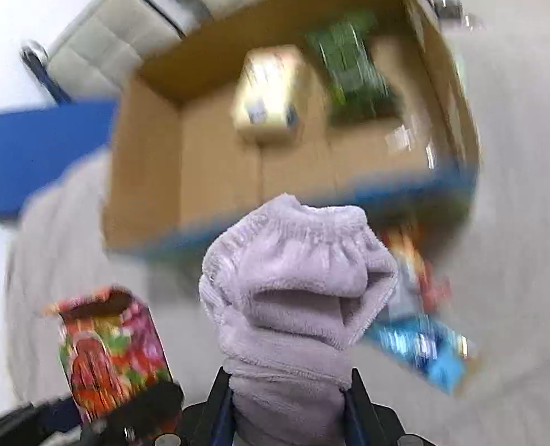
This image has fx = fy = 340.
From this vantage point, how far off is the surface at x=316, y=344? 94mm.
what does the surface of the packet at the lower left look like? It's shiny and crinkly with a busy multicolored print.
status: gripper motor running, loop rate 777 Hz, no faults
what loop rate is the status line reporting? The reported loop rate is 777 Hz.
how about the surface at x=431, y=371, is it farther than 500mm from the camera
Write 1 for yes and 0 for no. 0
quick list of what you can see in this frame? open box, bunched pale fabric, colorful packets, green item, pale yellowish item, black gripper parts
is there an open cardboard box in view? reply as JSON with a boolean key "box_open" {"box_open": true}
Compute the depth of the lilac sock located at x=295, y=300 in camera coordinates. 96mm.
